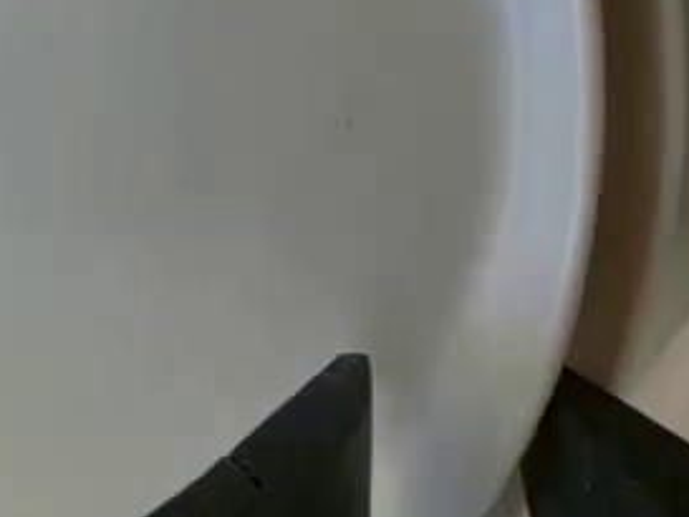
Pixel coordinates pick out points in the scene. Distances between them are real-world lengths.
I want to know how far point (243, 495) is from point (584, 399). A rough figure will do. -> 4 centimetres
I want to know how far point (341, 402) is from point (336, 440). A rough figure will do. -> 1 centimetre
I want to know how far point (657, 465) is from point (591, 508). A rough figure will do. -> 1 centimetre
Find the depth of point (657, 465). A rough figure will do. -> 7 centimetres
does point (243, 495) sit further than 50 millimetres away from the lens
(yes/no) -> Yes
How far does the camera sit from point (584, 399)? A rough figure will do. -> 9 centimetres
